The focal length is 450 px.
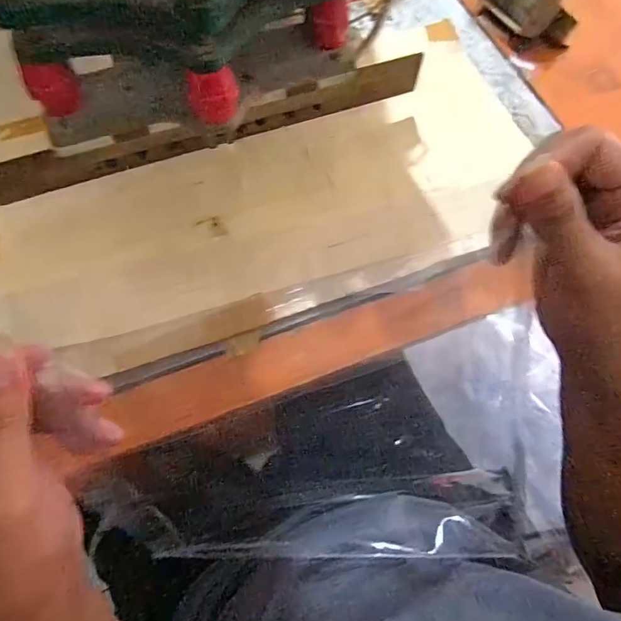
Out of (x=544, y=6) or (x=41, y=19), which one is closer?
(x=41, y=19)

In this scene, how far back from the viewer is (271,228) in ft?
1.453

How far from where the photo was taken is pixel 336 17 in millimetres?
352

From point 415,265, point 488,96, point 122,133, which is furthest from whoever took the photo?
point 488,96

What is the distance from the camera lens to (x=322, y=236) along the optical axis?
1.460 feet

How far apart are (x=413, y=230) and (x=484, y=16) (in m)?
0.344

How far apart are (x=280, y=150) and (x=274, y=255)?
4.82 inches

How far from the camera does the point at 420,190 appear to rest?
0.459 m

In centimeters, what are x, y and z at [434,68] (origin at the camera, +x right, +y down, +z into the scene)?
(14.8, -29.0, 52.5)

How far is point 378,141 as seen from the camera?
1.594ft

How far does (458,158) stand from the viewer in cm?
46.9

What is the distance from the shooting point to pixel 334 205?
0.458 metres

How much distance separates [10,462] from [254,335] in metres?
0.226

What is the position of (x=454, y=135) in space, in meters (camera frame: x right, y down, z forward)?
(0.159, -0.193, 0.486)

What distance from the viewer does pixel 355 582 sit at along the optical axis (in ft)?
1.126

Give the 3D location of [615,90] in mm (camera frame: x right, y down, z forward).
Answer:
(384, -279, 556)

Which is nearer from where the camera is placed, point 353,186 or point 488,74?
point 353,186

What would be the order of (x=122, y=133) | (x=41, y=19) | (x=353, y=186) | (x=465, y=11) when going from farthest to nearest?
(x=465, y=11) → (x=353, y=186) → (x=122, y=133) → (x=41, y=19)

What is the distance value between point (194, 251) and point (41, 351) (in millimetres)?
239

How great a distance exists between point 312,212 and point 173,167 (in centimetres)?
15.0

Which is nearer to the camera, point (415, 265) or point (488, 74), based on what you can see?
point (415, 265)

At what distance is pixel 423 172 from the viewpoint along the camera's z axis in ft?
1.535

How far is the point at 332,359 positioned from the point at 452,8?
49.8 cm
